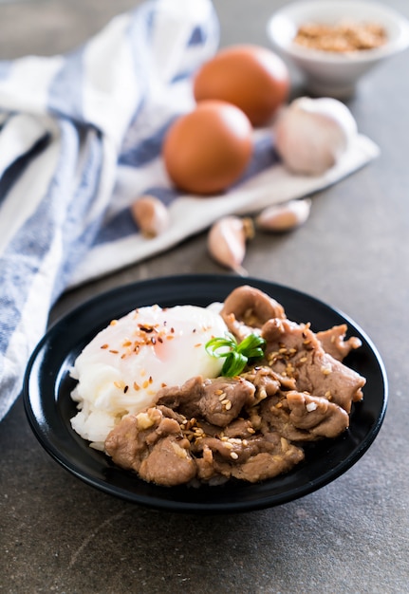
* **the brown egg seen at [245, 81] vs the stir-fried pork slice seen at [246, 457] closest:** stir-fried pork slice
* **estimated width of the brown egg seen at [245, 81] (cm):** 4
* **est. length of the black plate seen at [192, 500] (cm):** 17
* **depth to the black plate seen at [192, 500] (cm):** 49
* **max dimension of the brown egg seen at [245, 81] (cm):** 6
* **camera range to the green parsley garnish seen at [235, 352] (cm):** 53
